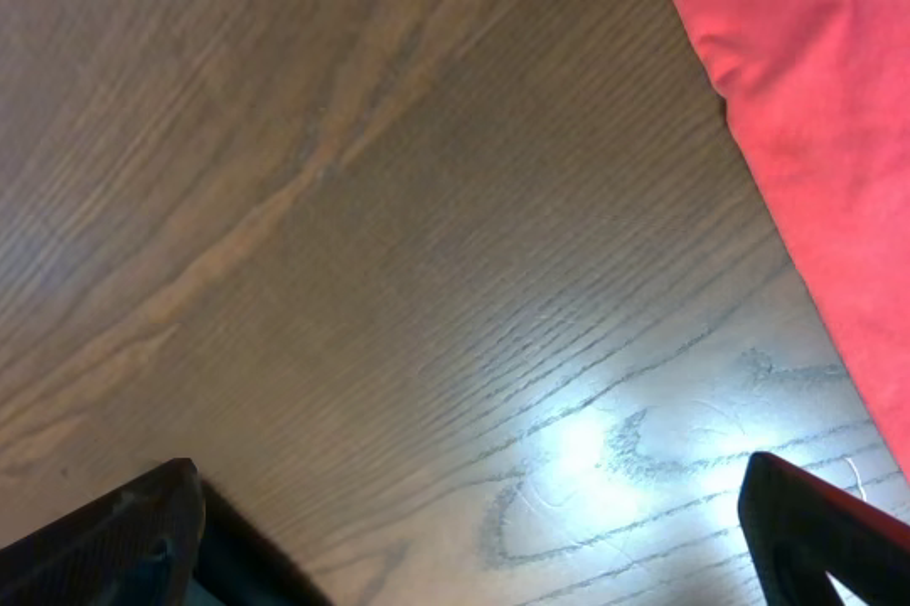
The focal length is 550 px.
Is the cloth near x=863, y=83 left or right of the gripper, and by how much? Roughly is fine.
146 millimeters right

How far does the TCP still need to travel forward to reach the level of the cloth near x=863, y=83? Roughly is fine.
145 millimeters

In the camera on the hand, the cloth near x=863, y=83 is how much up or down from the gripper center line? Roughly is fine.
61 millimeters up

